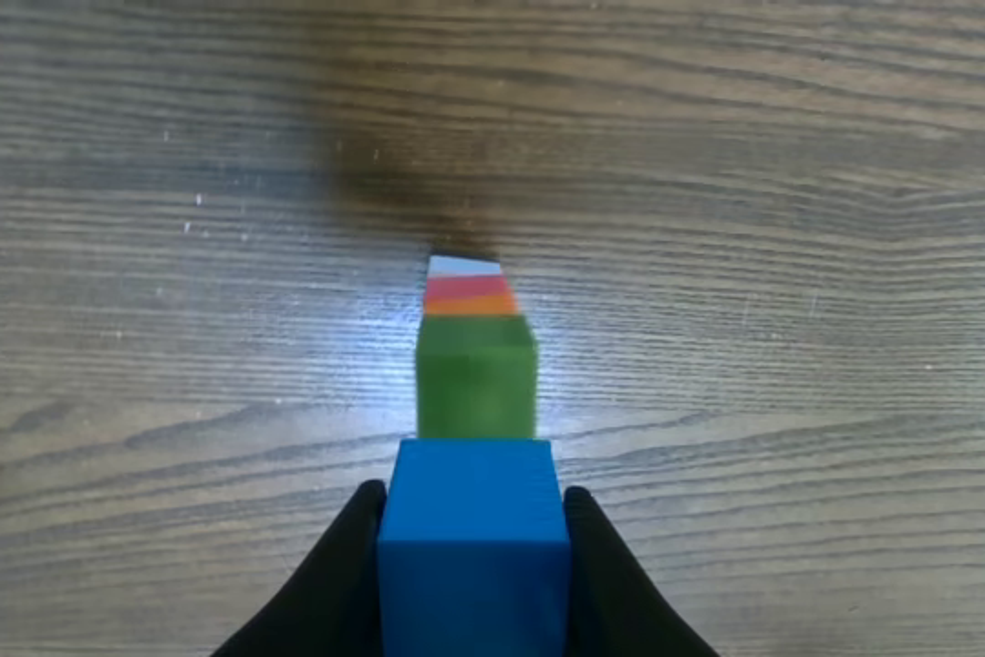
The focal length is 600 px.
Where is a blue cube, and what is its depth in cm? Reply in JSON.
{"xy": [471, 539], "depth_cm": 7.7}
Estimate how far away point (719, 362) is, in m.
0.238
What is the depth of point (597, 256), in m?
0.224
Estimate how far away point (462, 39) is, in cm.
20.1
